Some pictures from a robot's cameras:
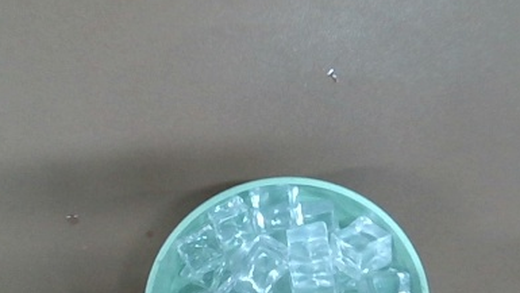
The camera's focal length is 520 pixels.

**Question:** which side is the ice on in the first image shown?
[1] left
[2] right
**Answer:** 2

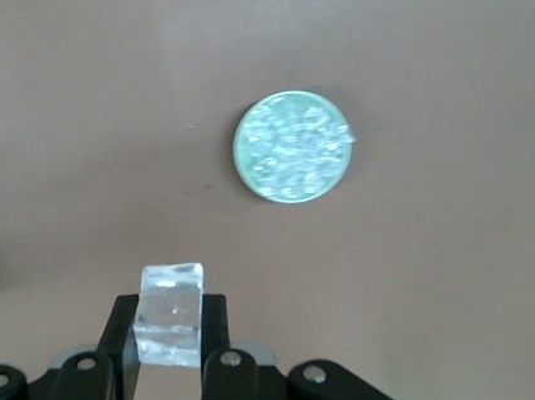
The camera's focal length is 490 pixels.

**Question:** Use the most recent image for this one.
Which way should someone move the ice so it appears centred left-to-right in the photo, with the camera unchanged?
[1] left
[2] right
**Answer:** 2

